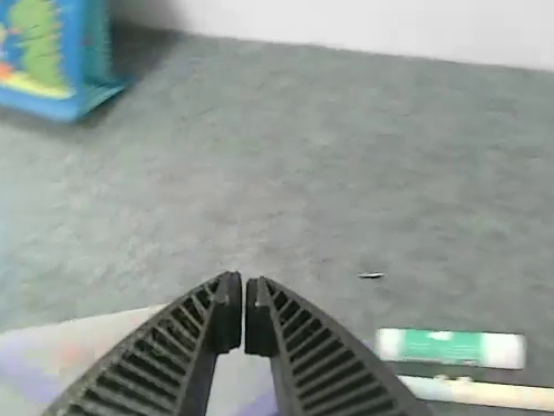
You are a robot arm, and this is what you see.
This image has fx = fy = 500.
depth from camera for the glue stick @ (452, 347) 0.322 meters.
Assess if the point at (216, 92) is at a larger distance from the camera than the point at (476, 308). Yes.
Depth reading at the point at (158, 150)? 0.515 meters.
